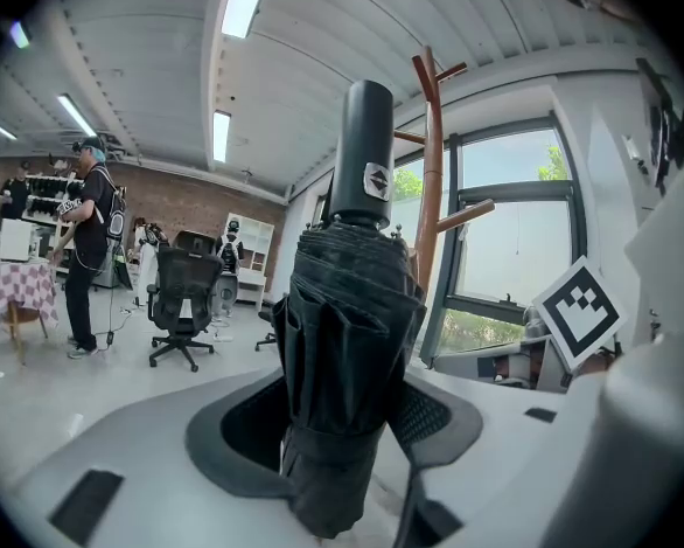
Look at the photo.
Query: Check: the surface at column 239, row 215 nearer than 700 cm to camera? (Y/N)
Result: Y
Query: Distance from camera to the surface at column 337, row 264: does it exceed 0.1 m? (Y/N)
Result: N
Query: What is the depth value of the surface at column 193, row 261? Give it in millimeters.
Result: about 1068 mm
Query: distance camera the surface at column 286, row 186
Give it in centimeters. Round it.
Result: about 381 cm
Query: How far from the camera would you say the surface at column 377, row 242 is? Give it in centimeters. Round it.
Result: about 6 cm
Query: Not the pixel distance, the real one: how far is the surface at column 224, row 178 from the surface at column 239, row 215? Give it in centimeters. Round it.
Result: about 86 cm
